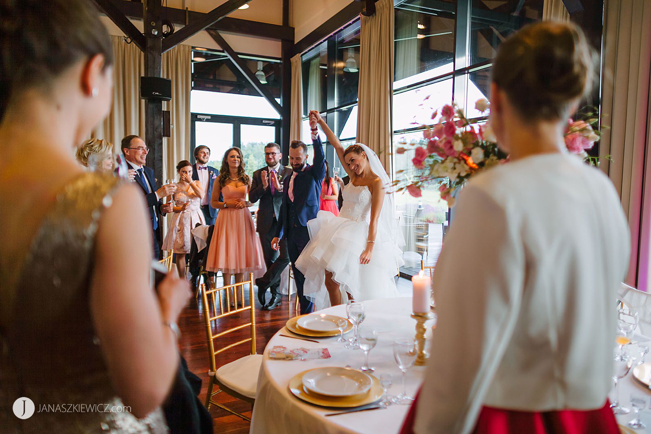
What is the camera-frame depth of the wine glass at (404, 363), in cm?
121.0
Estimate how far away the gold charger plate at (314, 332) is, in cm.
177.2
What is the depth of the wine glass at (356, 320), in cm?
162.3
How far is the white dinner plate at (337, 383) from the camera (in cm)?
130.8
